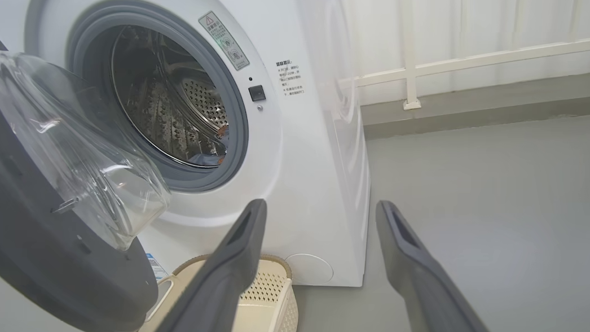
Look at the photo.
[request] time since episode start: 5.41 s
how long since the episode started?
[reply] 5.41 s
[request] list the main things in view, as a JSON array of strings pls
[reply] ["washing machine", "open washer door", "basket", "railing", "floor", "gripper fingers"]
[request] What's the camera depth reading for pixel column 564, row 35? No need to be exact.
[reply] 857 mm
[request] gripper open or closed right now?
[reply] The gripper is open, with a clear gap between its fingers.
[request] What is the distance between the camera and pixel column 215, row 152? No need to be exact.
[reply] 733 mm
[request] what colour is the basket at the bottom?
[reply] The basket is cream or pale beige.
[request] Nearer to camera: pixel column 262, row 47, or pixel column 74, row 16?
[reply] pixel column 262, row 47
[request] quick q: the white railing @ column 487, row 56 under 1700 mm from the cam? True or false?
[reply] true
